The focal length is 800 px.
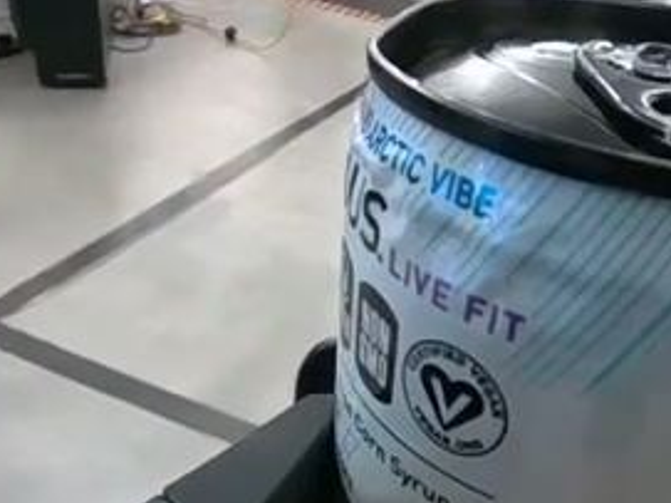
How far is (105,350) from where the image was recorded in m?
1.846

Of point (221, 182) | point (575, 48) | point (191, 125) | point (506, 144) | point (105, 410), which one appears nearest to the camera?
point (506, 144)

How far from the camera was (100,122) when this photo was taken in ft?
9.450

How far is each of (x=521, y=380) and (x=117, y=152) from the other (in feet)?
9.010

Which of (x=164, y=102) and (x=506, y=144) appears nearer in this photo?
(x=506, y=144)

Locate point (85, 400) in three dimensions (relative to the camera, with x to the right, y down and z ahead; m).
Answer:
(-0.503, 0.305, 1.708)

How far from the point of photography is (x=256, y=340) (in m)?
1.899

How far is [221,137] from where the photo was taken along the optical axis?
2.860 m

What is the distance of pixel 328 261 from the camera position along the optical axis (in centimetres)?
222.0

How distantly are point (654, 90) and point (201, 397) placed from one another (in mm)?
1714

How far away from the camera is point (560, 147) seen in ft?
0.196

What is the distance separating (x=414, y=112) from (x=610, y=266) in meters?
0.021

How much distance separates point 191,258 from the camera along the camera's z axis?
2190mm

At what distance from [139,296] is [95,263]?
0.189 metres

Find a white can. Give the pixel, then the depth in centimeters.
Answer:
(615, 385), 6.4 centimeters

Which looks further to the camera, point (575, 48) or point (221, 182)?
point (221, 182)

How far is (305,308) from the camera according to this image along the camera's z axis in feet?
6.652

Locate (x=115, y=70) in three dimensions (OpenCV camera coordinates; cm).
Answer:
(-84.0, -69.8, 329.9)
